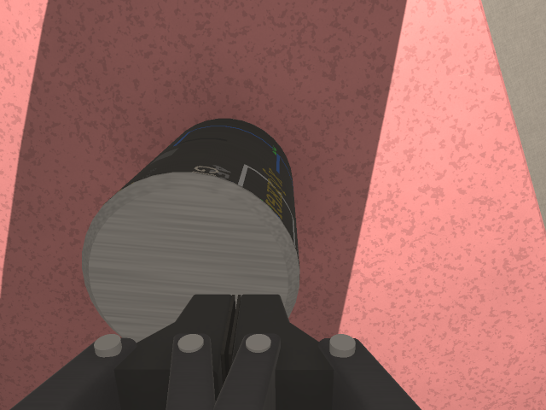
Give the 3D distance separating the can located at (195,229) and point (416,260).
17.1 cm
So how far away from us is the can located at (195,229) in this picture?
13.1 cm
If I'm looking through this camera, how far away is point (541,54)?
104.3 cm
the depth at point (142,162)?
23.8 cm
